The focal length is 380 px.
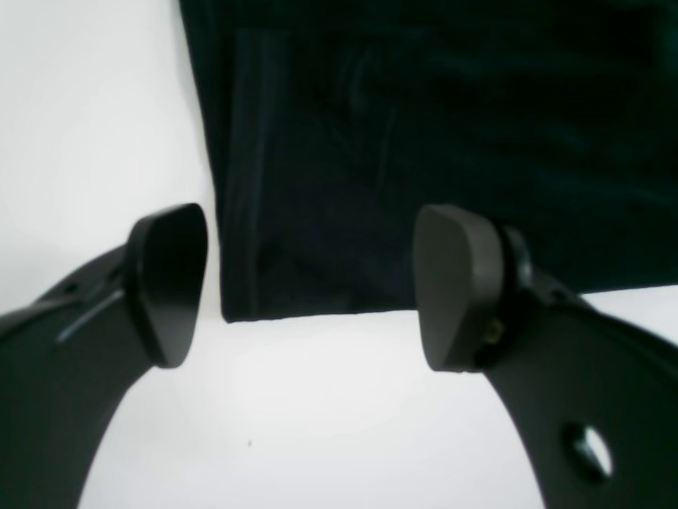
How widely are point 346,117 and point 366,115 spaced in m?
0.010

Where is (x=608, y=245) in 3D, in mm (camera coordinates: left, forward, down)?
(-118, 175, -4)

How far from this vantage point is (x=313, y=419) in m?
0.182

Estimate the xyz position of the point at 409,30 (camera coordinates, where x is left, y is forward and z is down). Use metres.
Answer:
(-0.034, 0.192, -0.110)

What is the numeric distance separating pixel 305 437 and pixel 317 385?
0.025 m

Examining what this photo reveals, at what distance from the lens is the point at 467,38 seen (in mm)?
188

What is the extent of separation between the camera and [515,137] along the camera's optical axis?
0.600 feet

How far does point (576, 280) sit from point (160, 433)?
21.2cm

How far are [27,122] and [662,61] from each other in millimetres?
324

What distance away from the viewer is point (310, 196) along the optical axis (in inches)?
7.49

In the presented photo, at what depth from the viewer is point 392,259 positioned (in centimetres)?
18.3

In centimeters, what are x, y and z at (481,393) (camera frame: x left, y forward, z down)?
(-6.3, 17.5, 6.2)

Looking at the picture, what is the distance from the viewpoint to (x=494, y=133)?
7.24 inches

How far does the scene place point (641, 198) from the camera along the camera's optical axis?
6.91 inches

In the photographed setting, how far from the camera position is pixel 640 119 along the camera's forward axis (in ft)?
0.583

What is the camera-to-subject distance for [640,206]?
0.175 m

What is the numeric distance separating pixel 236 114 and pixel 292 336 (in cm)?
11.7

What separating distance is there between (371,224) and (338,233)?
0.64 inches
